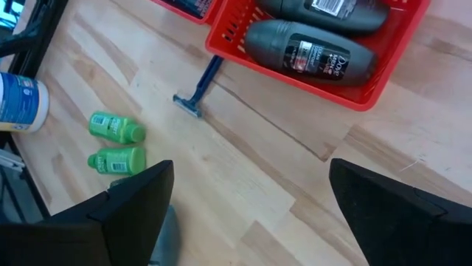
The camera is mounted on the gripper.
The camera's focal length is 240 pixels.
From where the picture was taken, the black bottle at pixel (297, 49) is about 19.8 centimeters away.
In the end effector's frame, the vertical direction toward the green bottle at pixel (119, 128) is down.
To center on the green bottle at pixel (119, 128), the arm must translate left.
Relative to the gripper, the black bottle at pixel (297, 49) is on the right.
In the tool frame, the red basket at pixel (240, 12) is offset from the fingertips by 0.6 centimeters left, 8.3 centimeters up and 16.2 centimeters forward.
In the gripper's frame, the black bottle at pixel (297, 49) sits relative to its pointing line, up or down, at 5.0 centimeters up.
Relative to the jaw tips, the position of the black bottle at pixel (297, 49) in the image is higher.
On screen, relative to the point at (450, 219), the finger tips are higher.
